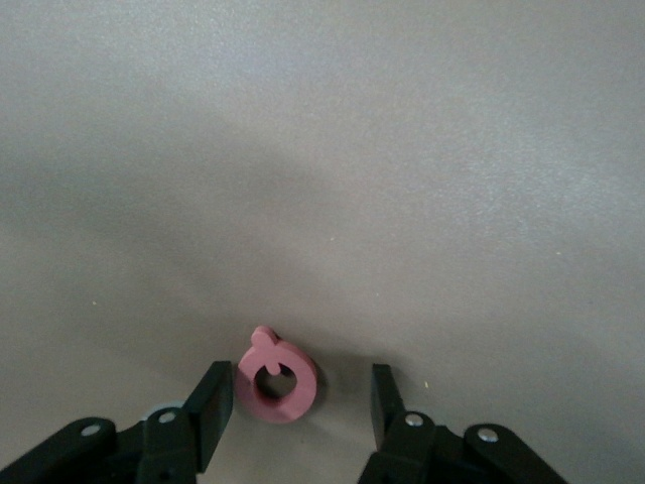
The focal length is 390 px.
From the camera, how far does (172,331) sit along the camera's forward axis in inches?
6.13

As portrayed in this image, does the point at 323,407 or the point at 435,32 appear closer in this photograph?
the point at 435,32

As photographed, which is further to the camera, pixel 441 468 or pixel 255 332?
pixel 255 332

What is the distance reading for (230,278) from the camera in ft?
0.498

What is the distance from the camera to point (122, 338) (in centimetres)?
15.7

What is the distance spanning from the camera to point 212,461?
16.3cm

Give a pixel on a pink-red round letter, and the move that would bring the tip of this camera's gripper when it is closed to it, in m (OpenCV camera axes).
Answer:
[274, 407], offset (-0.010, 0.000, -0.013)

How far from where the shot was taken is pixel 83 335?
15.8 centimetres

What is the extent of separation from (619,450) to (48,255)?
0.240 meters

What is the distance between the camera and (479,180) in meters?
0.143

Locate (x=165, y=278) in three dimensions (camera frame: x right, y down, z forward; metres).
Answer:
(-0.063, 0.013, 0.153)

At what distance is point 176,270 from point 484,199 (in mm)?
120

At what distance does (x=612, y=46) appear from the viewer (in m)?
0.135

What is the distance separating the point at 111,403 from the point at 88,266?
0.058 metres

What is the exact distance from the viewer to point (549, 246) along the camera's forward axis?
0.145m

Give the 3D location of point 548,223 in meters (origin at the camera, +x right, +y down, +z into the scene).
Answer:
(0.083, -0.009, 0.144)

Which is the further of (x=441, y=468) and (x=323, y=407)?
(x=323, y=407)

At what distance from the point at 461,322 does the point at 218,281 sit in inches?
3.75
